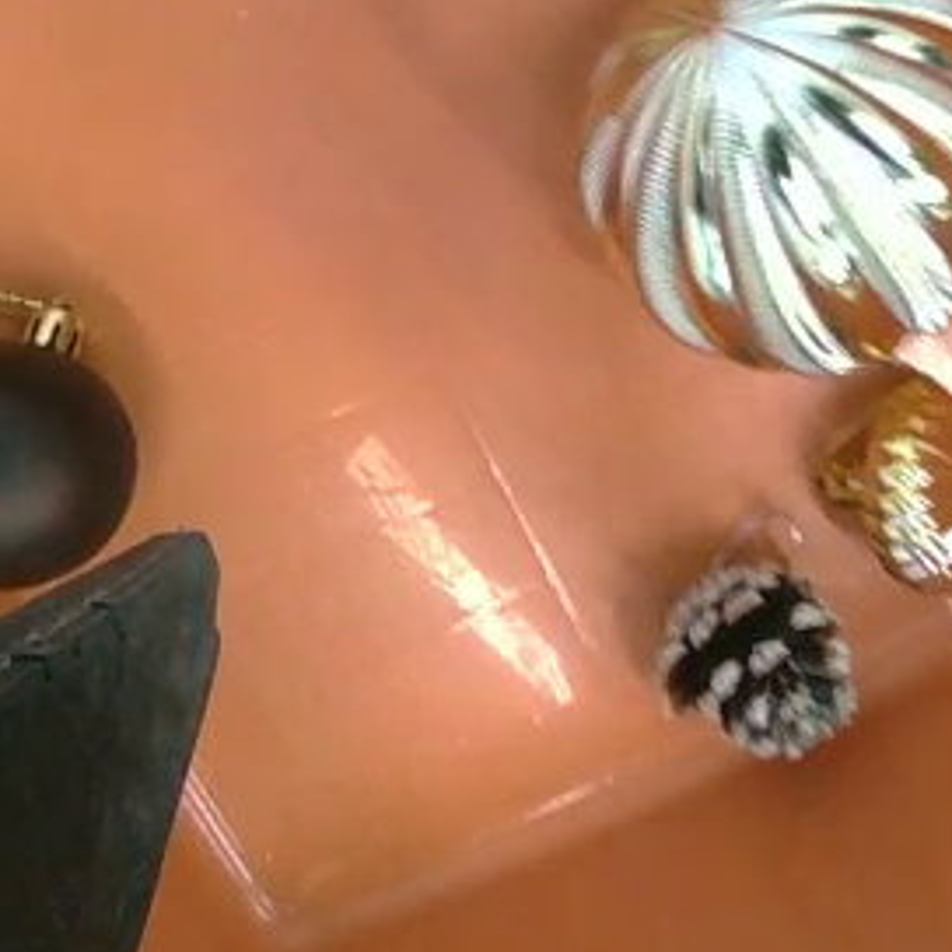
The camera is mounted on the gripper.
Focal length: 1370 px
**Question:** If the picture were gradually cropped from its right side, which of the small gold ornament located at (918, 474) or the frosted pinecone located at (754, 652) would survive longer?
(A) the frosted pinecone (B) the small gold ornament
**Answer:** (A) the frosted pinecone

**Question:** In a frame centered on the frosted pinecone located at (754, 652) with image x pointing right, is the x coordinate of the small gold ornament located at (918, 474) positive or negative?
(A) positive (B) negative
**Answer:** (A) positive

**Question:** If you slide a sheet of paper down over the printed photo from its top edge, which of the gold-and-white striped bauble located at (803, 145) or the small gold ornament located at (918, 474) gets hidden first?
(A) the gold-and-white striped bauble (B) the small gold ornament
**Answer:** (A) the gold-and-white striped bauble

